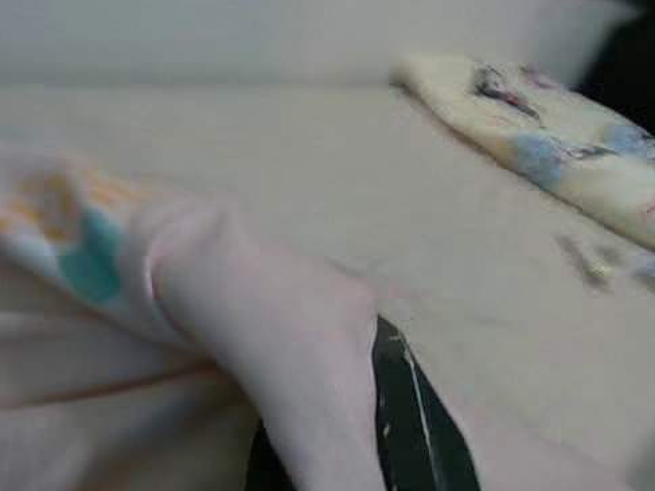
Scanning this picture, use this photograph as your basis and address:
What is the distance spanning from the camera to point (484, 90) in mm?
1403

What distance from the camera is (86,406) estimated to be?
9.5 cm

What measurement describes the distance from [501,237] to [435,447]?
0.980 m

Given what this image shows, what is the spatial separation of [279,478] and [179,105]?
0.953 m

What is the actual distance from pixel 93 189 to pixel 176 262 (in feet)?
0.137

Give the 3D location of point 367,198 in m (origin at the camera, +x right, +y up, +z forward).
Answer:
(0.068, 0.081, 0.937)

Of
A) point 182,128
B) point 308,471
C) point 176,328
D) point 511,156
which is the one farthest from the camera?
point 511,156

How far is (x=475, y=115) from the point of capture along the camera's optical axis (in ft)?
4.143

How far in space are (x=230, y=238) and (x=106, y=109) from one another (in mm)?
875

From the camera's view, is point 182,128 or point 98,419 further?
point 182,128

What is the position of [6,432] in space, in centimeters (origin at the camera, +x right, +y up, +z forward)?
(-5.5, -3.2, 9.1)

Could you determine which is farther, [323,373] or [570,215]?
[570,215]

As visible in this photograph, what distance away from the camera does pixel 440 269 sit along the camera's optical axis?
2.851 ft

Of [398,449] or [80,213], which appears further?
[80,213]

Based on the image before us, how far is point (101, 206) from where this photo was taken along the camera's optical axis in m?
0.111

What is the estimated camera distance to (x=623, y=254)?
1.118 metres

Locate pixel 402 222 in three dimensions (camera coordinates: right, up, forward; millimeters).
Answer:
(126, 39, 922)

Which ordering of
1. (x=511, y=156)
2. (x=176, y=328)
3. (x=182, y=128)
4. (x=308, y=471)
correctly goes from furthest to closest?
(x=511, y=156), (x=182, y=128), (x=176, y=328), (x=308, y=471)

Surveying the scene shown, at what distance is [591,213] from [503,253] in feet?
1.212

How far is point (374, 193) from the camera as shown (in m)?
0.956

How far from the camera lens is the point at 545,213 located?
1140 millimetres

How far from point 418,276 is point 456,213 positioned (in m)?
0.221

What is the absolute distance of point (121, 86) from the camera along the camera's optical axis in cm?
92.7
